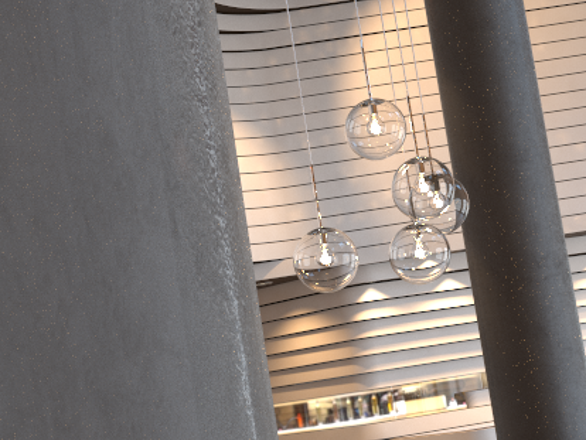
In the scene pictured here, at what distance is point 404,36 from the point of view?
12820mm

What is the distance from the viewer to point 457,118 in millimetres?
4659

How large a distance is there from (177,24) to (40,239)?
9 cm

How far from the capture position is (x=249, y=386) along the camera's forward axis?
0.35 m

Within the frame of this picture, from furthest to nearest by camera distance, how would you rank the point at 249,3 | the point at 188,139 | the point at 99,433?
the point at 249,3, the point at 188,139, the point at 99,433

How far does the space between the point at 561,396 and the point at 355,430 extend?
29.6 feet

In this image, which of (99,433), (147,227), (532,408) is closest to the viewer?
(99,433)

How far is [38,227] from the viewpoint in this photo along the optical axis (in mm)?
282

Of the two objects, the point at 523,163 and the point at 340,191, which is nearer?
the point at 523,163

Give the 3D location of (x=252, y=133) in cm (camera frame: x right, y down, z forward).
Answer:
(-41, -87, 1267)

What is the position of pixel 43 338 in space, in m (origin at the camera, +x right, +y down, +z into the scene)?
(-0.06, 0.03, 0.28)

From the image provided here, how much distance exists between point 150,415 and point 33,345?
4 cm

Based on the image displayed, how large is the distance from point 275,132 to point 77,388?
12480 mm

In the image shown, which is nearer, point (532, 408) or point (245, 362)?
point (245, 362)

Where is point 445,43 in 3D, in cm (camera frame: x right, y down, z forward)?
(57, -67, 470)

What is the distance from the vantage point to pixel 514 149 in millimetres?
4566

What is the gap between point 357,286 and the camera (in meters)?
12.8

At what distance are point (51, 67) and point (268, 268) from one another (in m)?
12.3

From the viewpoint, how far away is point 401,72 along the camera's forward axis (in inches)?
503

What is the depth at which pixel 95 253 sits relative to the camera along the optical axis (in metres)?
0.29

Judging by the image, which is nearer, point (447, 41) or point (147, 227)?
point (147, 227)

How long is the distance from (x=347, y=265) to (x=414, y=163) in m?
0.33

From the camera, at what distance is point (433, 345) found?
13717 millimetres
